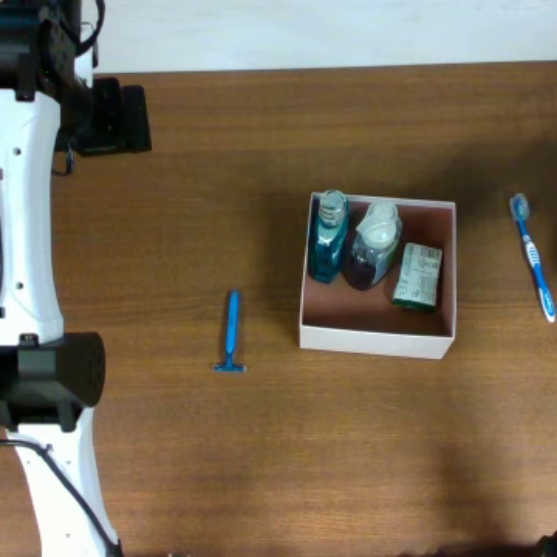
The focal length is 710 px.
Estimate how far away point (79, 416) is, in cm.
57.6
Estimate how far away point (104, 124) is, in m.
0.66
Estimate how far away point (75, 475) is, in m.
0.60
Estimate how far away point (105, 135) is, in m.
0.66
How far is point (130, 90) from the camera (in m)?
0.70
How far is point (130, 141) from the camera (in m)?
0.69
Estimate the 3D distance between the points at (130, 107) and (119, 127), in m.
0.03
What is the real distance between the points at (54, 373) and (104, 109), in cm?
28.7
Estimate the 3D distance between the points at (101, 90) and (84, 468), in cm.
34.7
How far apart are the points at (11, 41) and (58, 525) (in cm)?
40.7
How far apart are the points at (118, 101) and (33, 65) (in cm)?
18.7
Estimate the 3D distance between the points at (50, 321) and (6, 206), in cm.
8.6
